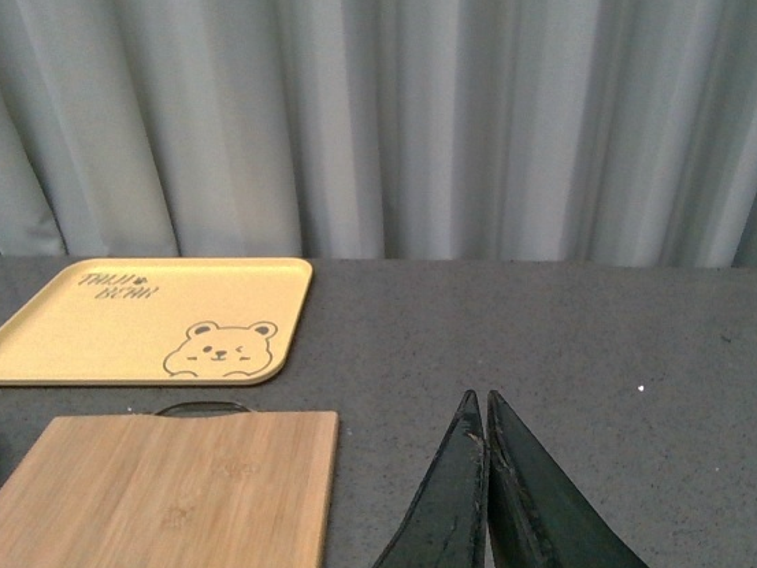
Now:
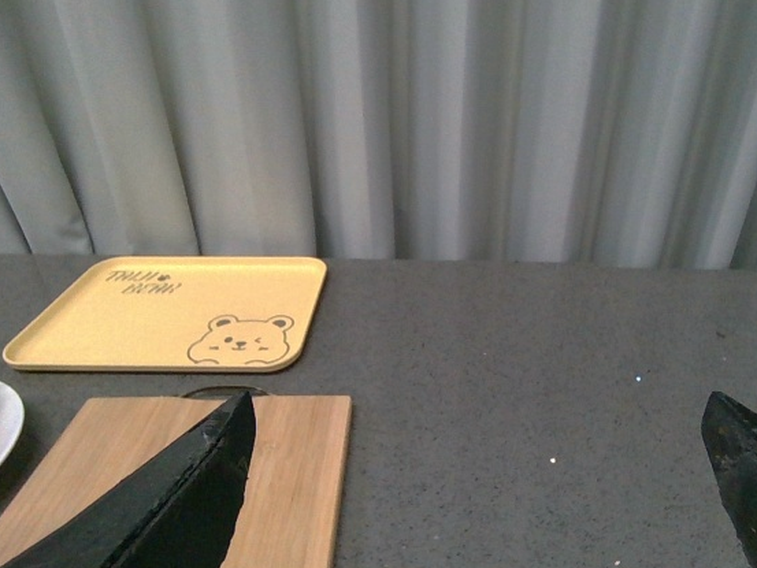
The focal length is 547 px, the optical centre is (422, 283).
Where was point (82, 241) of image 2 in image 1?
[54, 242]
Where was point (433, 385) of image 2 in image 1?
[424, 397]
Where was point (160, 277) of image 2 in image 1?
[136, 280]
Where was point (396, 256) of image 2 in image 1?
[385, 256]
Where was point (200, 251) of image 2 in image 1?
[179, 251]
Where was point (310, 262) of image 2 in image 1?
[294, 263]
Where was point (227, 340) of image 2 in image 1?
[206, 349]
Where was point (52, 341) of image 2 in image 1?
[18, 353]
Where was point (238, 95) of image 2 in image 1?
[215, 87]
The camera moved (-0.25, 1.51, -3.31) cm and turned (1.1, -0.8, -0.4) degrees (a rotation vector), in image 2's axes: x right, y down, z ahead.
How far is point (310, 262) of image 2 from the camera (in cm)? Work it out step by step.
In image 1: (294, 263)
Lens distortion: small
With the camera's turn undone = (294, 263) rotated by (-1.1, 0.8, 0.4) degrees = (302, 273)
Parallax in y = 273 - 262 = 11 px
Pixels from centre = 273 - 283 = -10 px
Depth = (focal length * move down - pixels from centre * move ahead) / parallax = (547 * 1.51 - (-10) * (-3.31)) / 11 = (825.97 - 33.1) / 11 = 792.87 / 11 = 72.1 cm
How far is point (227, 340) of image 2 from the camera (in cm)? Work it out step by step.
In image 1: (206, 349)
Lens distortion: small
With the camera's turn undone = (206, 349) rotated by (-1.1, 0.8, 0.4) degrees = (214, 358)
Parallax in y = 358 - 340 = 18 px
Pixels from centre = 358 - 283 = 75 px
Depth = (focal length * move down - pixels from centre * move ahead) / parallax = (547 * 1.51 - 75 * (-3.31)) / 18 = (825.97 - (-248.25)) / 18 = 1074.22 / 18 = 59.7 cm
